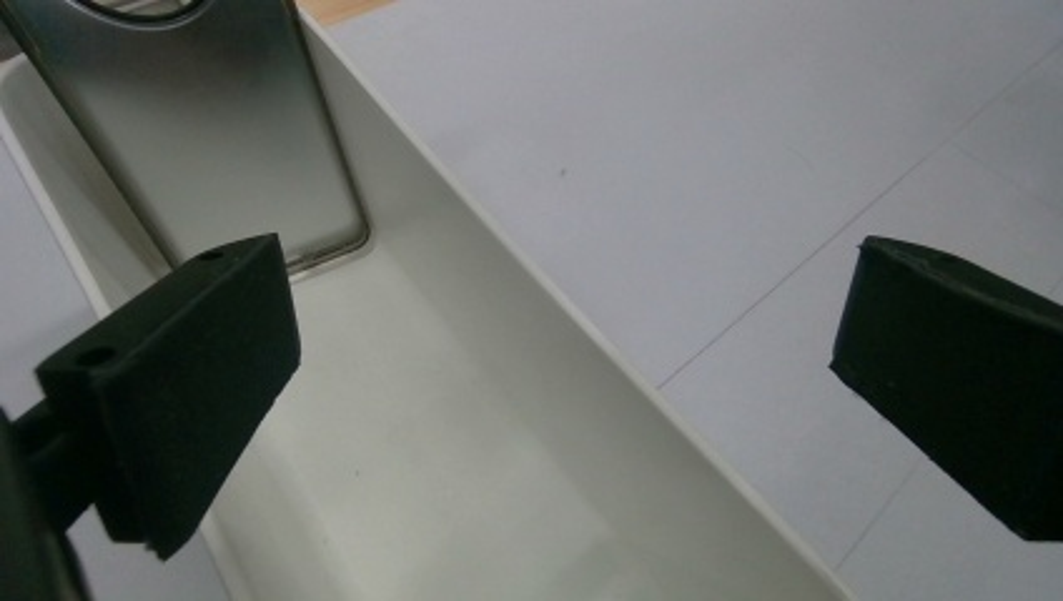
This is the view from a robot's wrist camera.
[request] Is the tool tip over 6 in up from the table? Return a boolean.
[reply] false
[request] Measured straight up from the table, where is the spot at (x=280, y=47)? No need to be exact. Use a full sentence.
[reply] The spot at (x=280, y=47) is 3 in above the table.
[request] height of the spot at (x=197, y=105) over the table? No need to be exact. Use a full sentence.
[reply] Relative to the table, the height of the spot at (x=197, y=105) is 3 in.
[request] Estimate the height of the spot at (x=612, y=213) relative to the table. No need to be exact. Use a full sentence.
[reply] The spot at (x=612, y=213) is 0 in above the table.
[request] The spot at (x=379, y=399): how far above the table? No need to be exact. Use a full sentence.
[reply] Relative to the table, the height of the spot at (x=379, y=399) is 0 in.
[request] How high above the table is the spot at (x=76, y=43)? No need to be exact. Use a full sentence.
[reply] Relative to the table, the height of the spot at (x=76, y=43) is 4 in.
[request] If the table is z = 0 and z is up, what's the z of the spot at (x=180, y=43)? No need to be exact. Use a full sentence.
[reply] The spot at (x=180, y=43) is 4 in above the table.
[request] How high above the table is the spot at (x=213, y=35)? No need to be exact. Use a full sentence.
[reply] The spot at (x=213, y=35) is 4 in above the table.
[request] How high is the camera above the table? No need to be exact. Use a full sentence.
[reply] The camera is 8 in above the table.
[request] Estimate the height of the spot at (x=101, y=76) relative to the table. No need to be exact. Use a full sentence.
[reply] The spot at (x=101, y=76) is 3 in above the table.
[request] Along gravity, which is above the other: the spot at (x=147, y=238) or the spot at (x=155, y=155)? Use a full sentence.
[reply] Of the spot at (x=147, y=238) and the spot at (x=155, y=155), the spot at (x=155, y=155) is higher.
